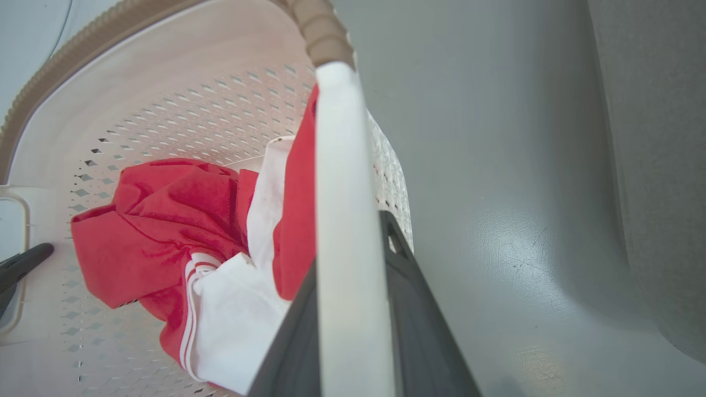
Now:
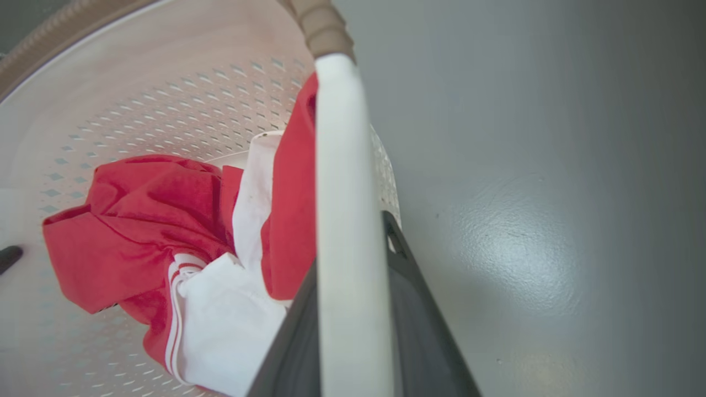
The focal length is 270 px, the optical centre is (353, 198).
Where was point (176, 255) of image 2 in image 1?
[193, 253]
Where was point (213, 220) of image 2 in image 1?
[229, 221]
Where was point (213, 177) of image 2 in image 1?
[230, 180]
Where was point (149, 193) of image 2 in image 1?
[170, 194]
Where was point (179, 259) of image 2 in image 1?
[196, 258]
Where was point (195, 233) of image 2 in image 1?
[211, 233]
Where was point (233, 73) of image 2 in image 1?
[253, 83]
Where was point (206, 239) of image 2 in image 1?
[221, 239]
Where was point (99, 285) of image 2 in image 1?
[120, 279]
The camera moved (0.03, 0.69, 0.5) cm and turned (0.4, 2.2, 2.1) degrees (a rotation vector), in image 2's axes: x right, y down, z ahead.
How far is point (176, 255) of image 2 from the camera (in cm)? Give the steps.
Match in image 1: (193, 253)
Lens distortion: small
With the camera's turn undone = (193, 253) rotated by (-0.4, -2.2, -2.1) degrees = (181, 262)
Shift in y = 262 − 255 = 7 px, too small to triangulate
Depth ≈ 17.2 cm
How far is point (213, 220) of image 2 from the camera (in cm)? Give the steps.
Match in image 1: (229, 221)
Lens distortion: small
With the camera's turn undone = (229, 221) rotated by (-0.4, -2.2, -2.1) degrees = (217, 228)
Shift in y = 228 − 220 = 8 px, too small to triangulate
Depth ≈ 19.7 cm
